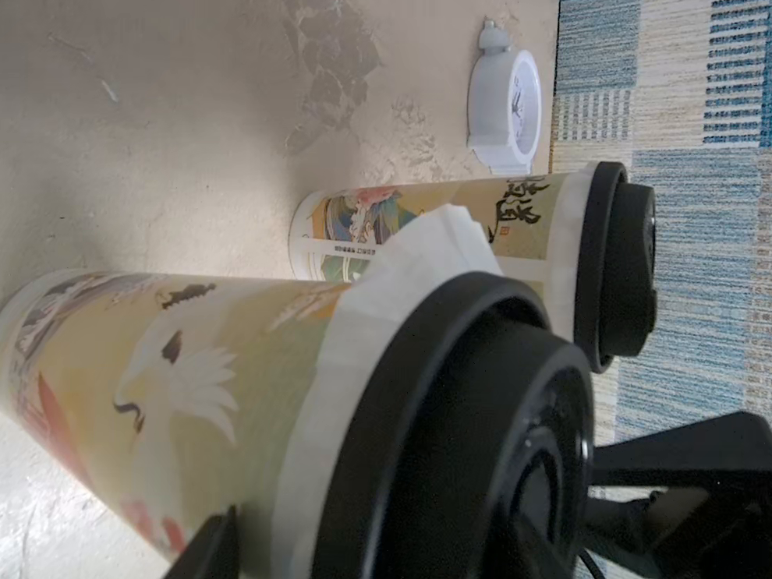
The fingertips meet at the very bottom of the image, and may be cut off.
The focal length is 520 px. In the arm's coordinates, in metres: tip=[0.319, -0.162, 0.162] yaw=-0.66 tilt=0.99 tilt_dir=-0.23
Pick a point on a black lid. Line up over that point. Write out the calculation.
Black lid: at (455, 480)
Spot straight below the gripper: (3, 367)
Offset right in the image ≈ -0.005 m, after correcting for the viewing angle (in raw pixels, the point is right of the landing spot)
Offset up in the image ≈ 0.019 m, after correcting for the viewing angle (in raw pixels, the point is below the landing spot)
Image right, in the arm's axes = (cos(yaw), sin(yaw)) = (cos(-0.66), sin(-0.66)) = (0.790, -0.613)
Image up, in the arm's axes = (-sin(yaw), cos(yaw)) = (0.613, 0.790)
Move = offset right * image right + offset up * image up = -0.005 * (0.790, -0.613) + 0.019 * (0.613, 0.790) = (0.008, 0.018) m
New position = tip + move = (0.319, -0.162) + (0.008, 0.018) = (0.327, -0.144) m
Length of the move = sqrt(0.008^2 + 0.018^2) = 0.01970 m
Lined up to begin with (within 0.02 m)? 0.01970 < 0.02, so yes
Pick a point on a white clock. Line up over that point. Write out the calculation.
White clock: at (504, 105)
Spot straight below the gripper: (3, 367)
Offset right in the image ≈ 0.395 m
Offset up in the image ≈ 0.127 m
Image right, in the arm's axes = (cos(yaw), sin(yaw)) = (cos(-0.66), sin(-0.66)) = (0.790, -0.613)
Image up, in the arm's axes = (-sin(yaw), cos(yaw)) = (0.613, 0.790)
Move = offset right * image right + offset up * image up = 0.395 * (0.790, -0.613) + 0.127 * (0.613, 0.790) = (0.390, -0.142) m
New position = tip + move = (0.319, -0.162) + (0.390, -0.142) = (0.709, -0.304) m
Length of the move = sqrt(0.390^2 + (-0.142)^2) = 0.415 m
Lined up to begin with (within 0.02 m)? 0.415 >= 0.02, so no
